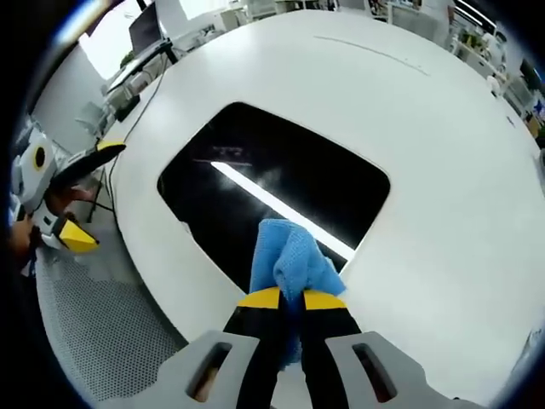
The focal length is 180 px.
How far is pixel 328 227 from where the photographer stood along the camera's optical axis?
5.60 inches

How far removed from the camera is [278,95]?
0.212 meters

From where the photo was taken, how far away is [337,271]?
5.10 inches

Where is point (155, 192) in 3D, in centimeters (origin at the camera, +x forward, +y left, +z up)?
(19.3, 16.8, 2.0)

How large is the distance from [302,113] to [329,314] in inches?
7.93

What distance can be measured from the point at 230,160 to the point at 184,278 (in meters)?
0.131

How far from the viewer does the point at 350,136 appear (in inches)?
6.78

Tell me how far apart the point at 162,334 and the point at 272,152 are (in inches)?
9.50

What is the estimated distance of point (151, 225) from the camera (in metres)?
0.178

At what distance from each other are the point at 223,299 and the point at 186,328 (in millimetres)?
62

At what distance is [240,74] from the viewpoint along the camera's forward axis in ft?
0.831

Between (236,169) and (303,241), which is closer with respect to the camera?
(303,241)

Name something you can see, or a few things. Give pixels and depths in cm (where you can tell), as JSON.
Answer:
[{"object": "mirror", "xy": [272, 192]}, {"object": "grey mesh chair", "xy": [94, 324]}, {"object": "blue cloth", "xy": [291, 261], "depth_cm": 10.3}]

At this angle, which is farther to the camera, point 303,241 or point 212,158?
point 212,158

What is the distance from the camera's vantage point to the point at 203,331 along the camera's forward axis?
0.429ft

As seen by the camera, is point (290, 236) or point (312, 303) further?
point (290, 236)

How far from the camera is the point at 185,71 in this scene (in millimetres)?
333

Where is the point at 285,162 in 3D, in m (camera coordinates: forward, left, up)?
(0.168, -0.003, 0.043)
